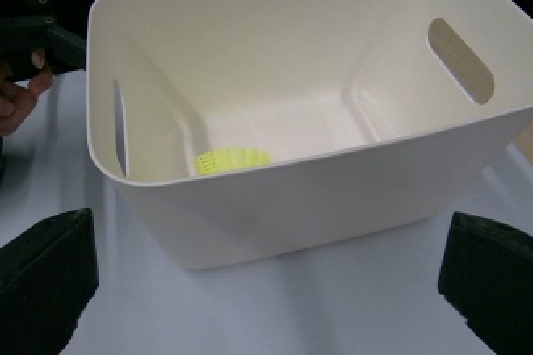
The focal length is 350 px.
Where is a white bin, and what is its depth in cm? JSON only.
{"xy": [310, 121], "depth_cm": 36.2}
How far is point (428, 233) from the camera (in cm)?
29.5
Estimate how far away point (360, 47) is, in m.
0.341
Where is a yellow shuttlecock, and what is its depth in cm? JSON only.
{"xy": [231, 160], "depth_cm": 29.7}
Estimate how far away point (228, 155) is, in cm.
29.8
